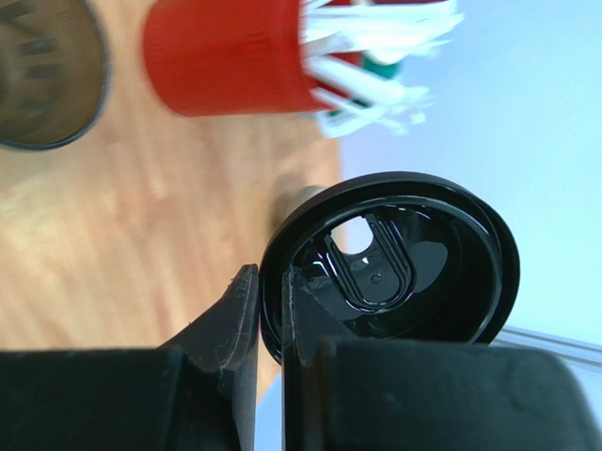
[INFO] farther item, the point at [493, 85] vs the point at [61, 318]: the point at [493, 85]
[INFO] the point at [177, 313] depth from viewpoint: 40.5 cm
[INFO] viewer distance to the point at [218, 325]: 8.6 cm
[INFO] distance camera to the point at [286, 64]: 27.2 cm
[INFO] real distance the point at [61, 318] to the point at [348, 156]: 53.4 cm
[INFO] the point at [426, 319] depth from viewpoint: 16.4 cm
[INFO] depth of the point at [348, 156]: 71.6 cm
